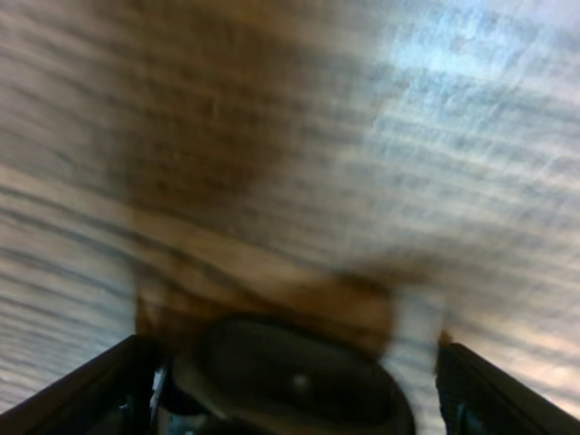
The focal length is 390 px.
Prompt: How far into the scene is the spot at pixel 193,110, counting from the camera (m)? Roughly is fine.
Response: The depth at the spot at pixel 193,110 is 0.08 meters.

Prompt: Compute the norm of the vector from the spot at pixel 322,154 to the spot at pixel 85,158. Measure in m. Roughly is fine.
Response: A straight line from the spot at pixel 322,154 to the spot at pixel 85,158 would be 0.05 meters long.

Prompt: Range to the spot at pixel 85,158 (m)? Roughly is fine.
Response: In this image, the depth of the spot at pixel 85,158 is roughly 0.08 meters.

